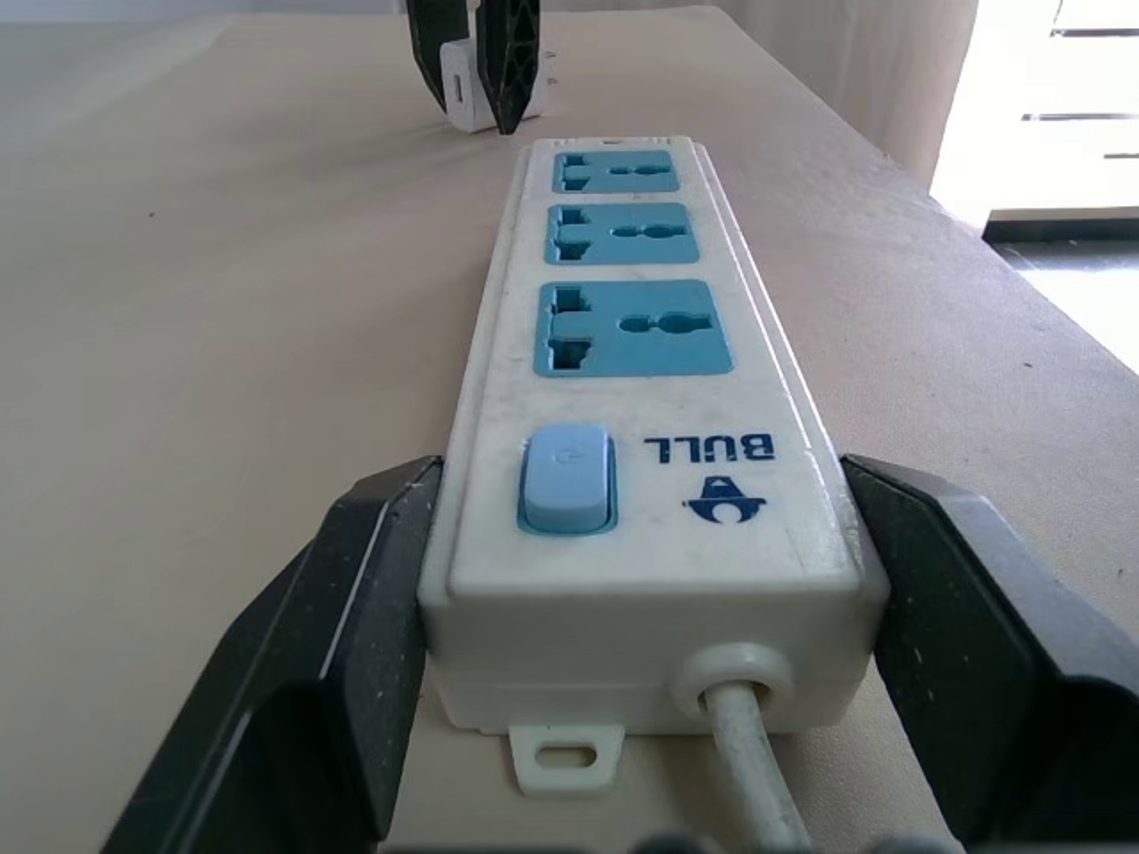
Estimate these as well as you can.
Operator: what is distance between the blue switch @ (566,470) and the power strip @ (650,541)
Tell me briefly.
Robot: Somewhere around 0.6 in.
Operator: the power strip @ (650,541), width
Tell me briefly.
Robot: Best guess: 2.2 in.
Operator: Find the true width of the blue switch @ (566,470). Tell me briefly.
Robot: Approximately 0.4 in.
